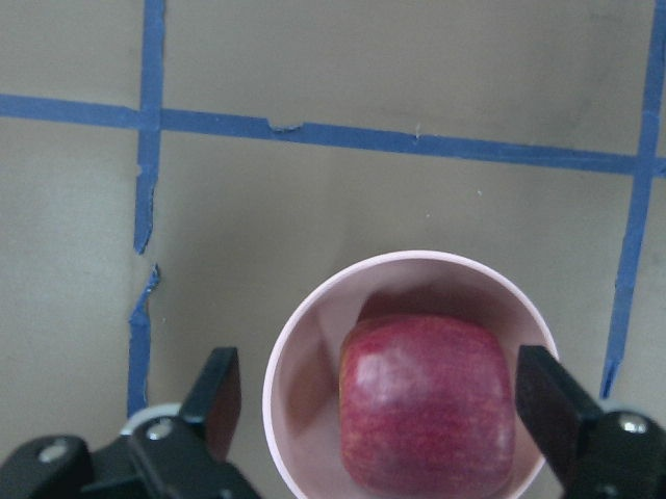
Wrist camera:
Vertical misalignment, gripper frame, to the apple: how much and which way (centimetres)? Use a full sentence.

Relative to where the jaws point in the wrist view, the apple is 2.6 centimetres down.

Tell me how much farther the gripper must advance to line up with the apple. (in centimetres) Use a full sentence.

The gripper's remaining advance to be level with the apple is 1.6 centimetres.

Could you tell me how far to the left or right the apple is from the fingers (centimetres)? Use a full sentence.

Laterally, the apple lies away from the gripper tips by 2.1 centimetres right.

